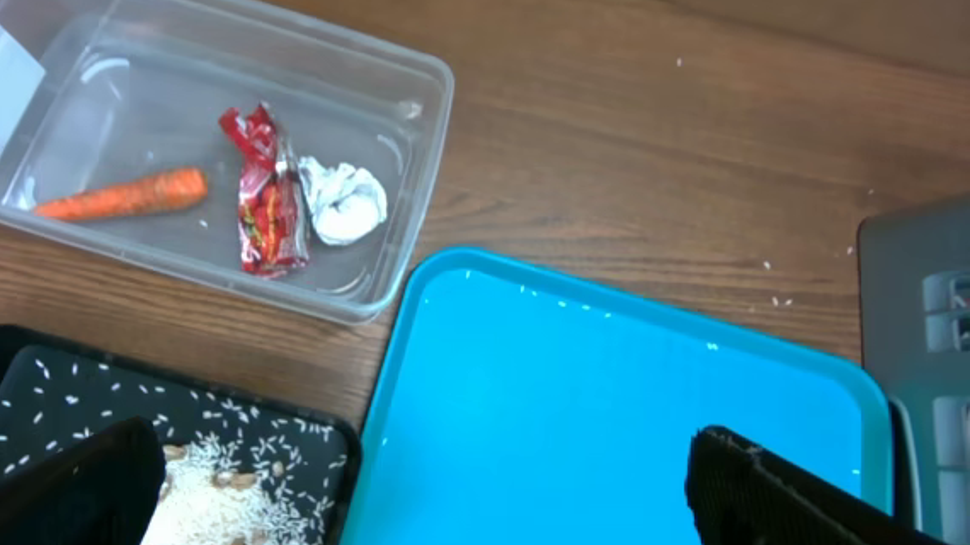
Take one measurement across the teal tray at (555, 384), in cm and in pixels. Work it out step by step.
Real size ≈ 41.8 cm
Edges: (373, 402), (885, 402)
Size in the image = 885 - 373 = 512 px
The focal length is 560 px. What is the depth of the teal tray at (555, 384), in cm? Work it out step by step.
Depth = focal length × real size / size in the image = 560 × 41.8 / 512 = 45.7 cm
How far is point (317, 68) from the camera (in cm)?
42.0
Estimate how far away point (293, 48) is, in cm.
39.8
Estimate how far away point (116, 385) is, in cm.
39.3
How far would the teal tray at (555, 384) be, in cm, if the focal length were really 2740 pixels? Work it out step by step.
Depth = focal length × real size / size in the image = 2740 × 41.8 / 512 = 223.7 cm
